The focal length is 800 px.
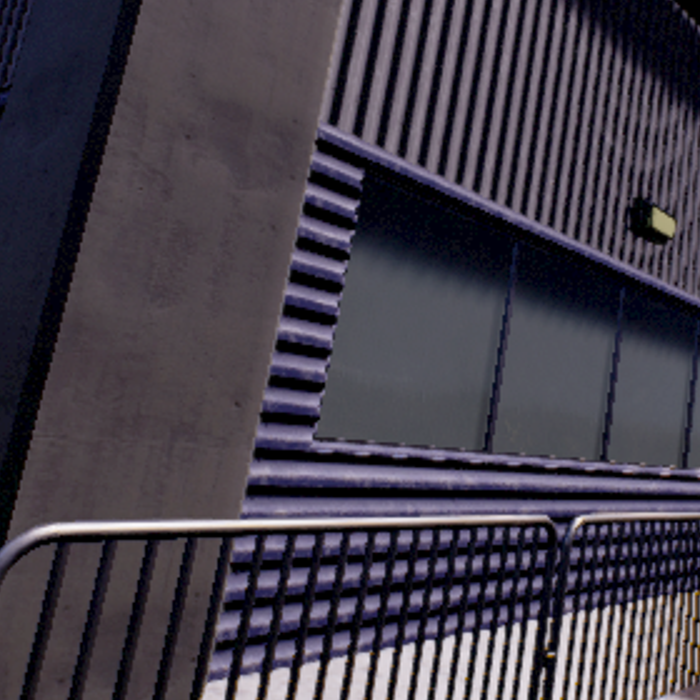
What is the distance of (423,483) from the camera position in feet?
15.2

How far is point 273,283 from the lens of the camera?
3562 millimetres

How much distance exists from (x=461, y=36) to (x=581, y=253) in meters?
1.87

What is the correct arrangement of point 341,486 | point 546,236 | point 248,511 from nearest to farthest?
point 248,511
point 341,486
point 546,236

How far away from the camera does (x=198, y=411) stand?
134 inches

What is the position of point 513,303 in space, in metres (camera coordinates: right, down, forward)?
(1.11, -0.32, 5.27)

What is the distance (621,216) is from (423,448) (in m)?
2.56

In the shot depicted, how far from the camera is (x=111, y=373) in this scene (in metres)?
3.13

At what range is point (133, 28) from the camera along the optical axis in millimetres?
3024

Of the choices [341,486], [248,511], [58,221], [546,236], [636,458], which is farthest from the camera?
[636,458]

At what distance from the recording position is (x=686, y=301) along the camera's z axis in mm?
6749

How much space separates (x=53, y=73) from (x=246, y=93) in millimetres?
767

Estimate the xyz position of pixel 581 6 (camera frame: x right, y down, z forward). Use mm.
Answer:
(1659, -2476, 5314)

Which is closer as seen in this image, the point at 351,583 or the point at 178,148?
the point at 178,148

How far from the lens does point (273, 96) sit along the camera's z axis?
11.3 feet

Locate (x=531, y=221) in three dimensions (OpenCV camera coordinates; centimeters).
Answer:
(121, -86, 512)

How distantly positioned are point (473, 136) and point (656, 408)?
11.0 feet

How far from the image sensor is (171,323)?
3266 mm

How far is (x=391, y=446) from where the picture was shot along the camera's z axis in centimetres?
458

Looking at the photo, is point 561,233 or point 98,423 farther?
point 561,233

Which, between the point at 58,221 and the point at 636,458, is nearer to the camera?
the point at 58,221

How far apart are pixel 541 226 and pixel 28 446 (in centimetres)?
343

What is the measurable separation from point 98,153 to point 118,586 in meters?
1.59
